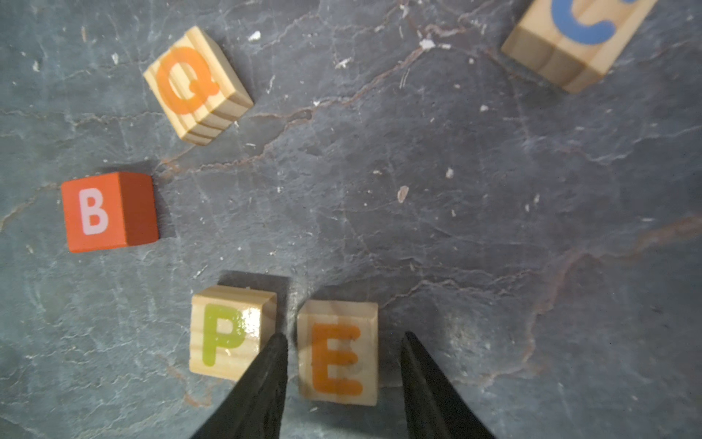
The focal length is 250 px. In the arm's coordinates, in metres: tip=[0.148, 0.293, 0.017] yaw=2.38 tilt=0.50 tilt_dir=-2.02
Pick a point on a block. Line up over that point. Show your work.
Block: at (337, 326)
Going straight down, the gripper lands at: (346, 353)
Gap right in the image ≈ -0.002 m
Gap up in the image ≈ 0.012 m
Image right, in the arm's axes = (cos(yaw), sin(yaw)) = (cos(2.38), sin(2.38)) = (-0.724, 0.690)
Image up, in the arm's axes = (-sin(yaw), cos(yaw)) = (-0.690, -0.724)
Move = gap right × image right + gap up × image up = -0.002 × (-0.724, 0.690) + 0.012 × (-0.690, -0.724) = (-0.007, -0.010) m
Goal = tip + move = (0.148, 0.293) + (-0.007, -0.010) = (0.141, 0.283) m
Length of the move = √((-0.007)² + (-0.010)²) = 0.012 m
Lined up to begin with (within 0.02 m)? 0.012 < 0.02, so yes
